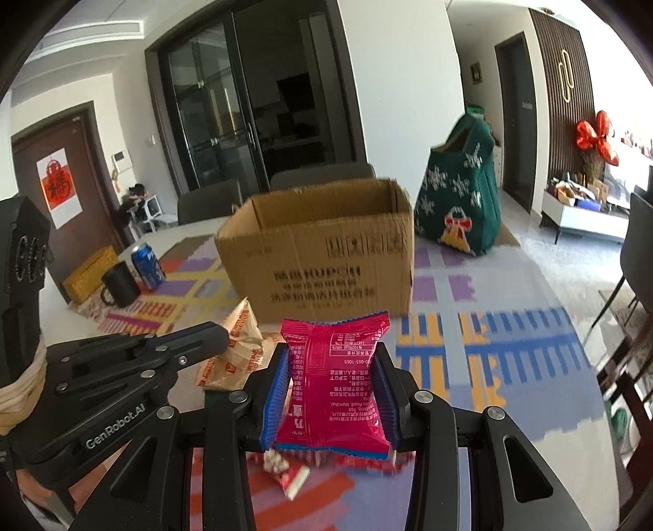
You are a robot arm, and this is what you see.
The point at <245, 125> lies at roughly 1.402 metres from the camera.
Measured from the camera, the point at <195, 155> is 1.631 metres away.
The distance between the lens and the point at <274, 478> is 0.180 metres.
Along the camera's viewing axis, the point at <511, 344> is 0.248 metres out.
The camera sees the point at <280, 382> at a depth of 0.086 metres.
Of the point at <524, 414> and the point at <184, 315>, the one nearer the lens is the point at <524, 414>.
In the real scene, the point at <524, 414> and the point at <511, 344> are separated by 0.097 metres, point to point.
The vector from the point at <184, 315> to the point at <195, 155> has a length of 1.817 metres.
